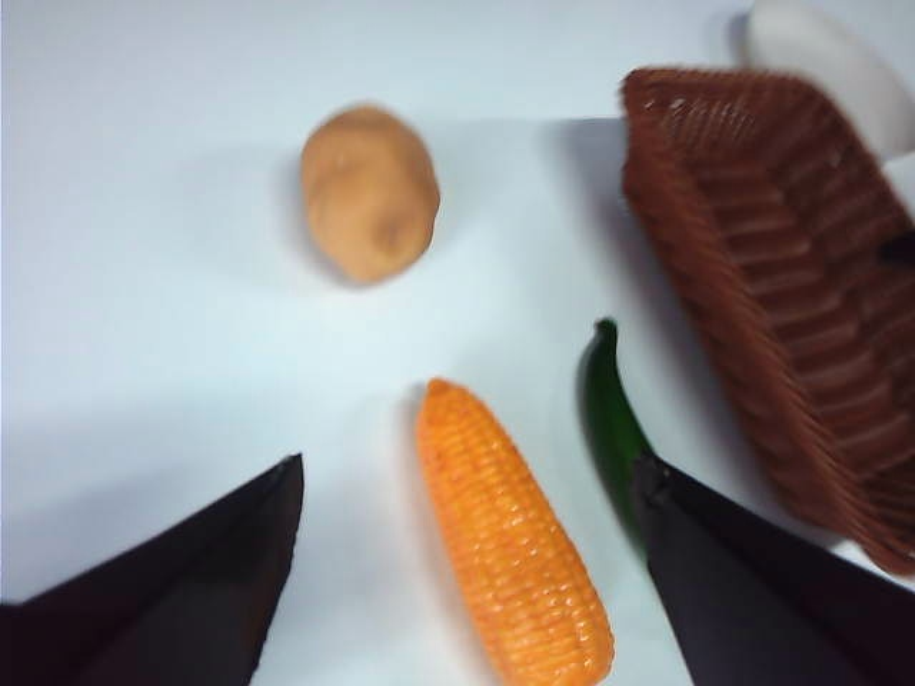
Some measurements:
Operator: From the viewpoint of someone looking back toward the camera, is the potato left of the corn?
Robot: No
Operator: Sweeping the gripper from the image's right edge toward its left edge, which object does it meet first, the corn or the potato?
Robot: The corn
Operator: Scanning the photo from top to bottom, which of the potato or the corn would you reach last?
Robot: The corn
